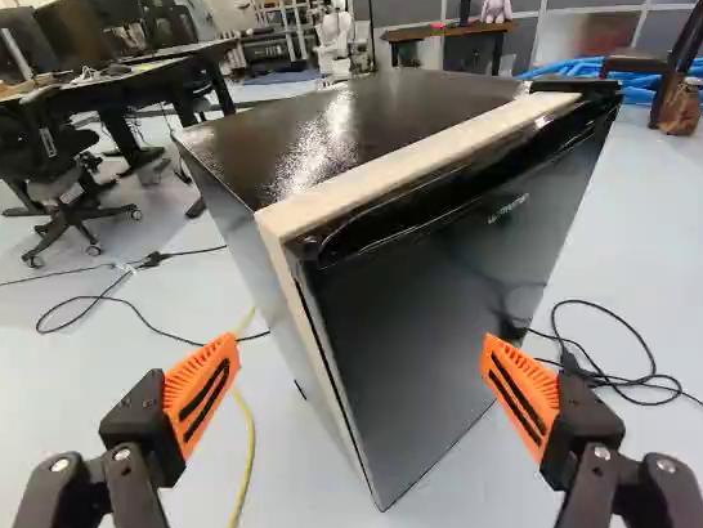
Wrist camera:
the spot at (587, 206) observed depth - 1.56 m.
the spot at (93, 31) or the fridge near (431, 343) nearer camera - The fridge near (431, 343).
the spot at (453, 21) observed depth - 2.81 m.
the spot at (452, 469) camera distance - 0.75 m.
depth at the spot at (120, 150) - 2.84 m.
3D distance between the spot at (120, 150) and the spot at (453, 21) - 3.22 m.
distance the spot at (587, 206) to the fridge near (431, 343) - 1.68 m.
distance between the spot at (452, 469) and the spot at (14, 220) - 3.27 m.
